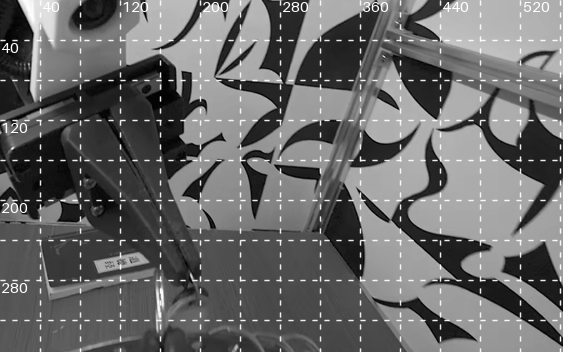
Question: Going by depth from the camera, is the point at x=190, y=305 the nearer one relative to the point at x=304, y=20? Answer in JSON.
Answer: {"result": true}

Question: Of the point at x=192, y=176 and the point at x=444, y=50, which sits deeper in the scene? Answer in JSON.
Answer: {"result": "point at x=192, y=176"}

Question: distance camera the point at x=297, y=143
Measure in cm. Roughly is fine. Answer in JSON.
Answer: {"result_cm": 82}

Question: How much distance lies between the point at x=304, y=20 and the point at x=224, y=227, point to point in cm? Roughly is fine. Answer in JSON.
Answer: {"result_cm": 45}

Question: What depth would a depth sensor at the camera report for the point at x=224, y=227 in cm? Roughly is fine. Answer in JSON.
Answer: {"result_cm": 87}

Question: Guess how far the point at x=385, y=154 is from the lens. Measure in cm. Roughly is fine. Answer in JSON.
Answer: {"result_cm": 78}

